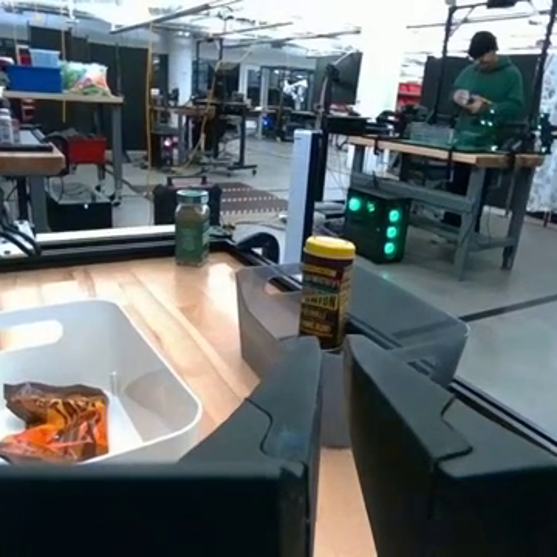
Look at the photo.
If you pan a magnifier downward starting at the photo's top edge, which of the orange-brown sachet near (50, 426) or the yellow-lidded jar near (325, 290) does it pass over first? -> The yellow-lidded jar
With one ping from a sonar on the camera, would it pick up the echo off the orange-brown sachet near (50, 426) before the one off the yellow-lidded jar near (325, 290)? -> Yes
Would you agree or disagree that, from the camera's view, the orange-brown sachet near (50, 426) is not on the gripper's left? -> Disagree
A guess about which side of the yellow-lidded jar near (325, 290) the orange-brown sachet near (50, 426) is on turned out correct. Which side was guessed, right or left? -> Left
